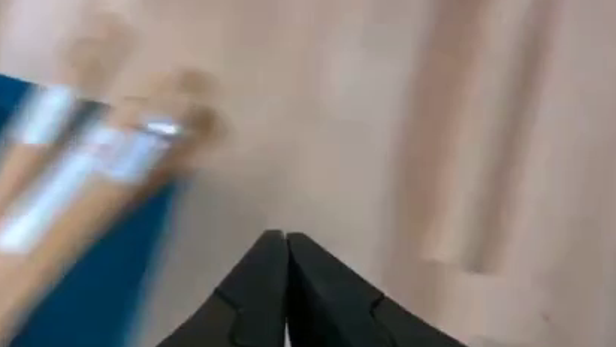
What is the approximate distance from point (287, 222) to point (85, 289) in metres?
0.139

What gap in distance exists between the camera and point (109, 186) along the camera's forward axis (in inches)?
9.26

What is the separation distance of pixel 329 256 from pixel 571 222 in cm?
30.8

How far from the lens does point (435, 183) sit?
339 mm

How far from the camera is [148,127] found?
0.766ft

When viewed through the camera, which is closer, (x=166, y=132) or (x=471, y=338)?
(x=166, y=132)

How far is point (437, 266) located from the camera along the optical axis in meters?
0.332

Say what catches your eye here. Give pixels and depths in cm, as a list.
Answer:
- wooden handles (88, 174): 23.6 cm

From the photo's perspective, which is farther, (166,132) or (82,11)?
(82,11)

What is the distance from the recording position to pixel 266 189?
323mm

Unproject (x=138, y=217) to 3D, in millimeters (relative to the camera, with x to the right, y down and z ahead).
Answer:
(-110, 29, 303)

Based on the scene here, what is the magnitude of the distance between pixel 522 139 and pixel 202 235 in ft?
0.744

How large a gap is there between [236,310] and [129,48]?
297 mm

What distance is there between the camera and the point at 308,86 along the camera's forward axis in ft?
1.099

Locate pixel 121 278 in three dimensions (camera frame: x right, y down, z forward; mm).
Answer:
(-121, 69, 301)

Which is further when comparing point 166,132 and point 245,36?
point 245,36

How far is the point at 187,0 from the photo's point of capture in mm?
331

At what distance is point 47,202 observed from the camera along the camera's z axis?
0.783 feet
